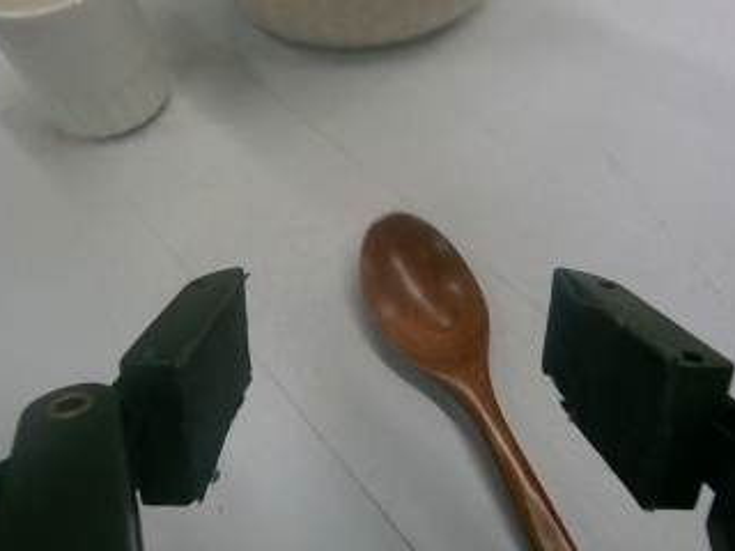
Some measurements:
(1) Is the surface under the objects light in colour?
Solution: Yes, it is whitish.
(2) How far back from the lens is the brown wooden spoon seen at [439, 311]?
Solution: About 18 cm from the camera.
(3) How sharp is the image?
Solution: The image is somewhat soft and grainy.
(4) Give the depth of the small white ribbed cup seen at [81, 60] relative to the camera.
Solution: Depth: 21 cm.
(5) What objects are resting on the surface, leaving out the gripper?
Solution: A wooden spoon, a white cup and a partly visible beige container
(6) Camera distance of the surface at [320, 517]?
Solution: It's roughly 16 cm from the lens.
